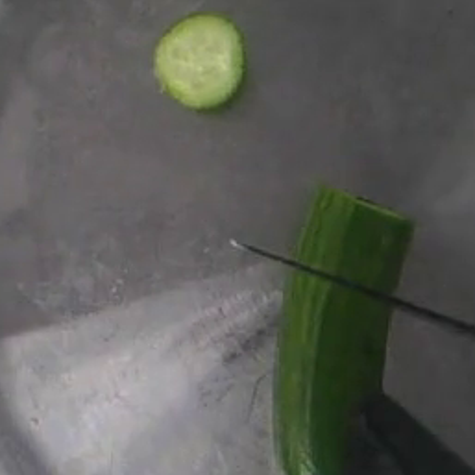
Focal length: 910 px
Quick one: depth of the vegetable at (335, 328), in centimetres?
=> 20.5 cm
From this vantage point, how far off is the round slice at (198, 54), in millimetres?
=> 234 mm
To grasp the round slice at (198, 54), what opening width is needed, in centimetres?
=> 2.3 cm
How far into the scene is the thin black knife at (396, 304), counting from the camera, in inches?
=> 8.8 in
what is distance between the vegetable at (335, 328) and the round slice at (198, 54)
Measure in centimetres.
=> 7.9 cm
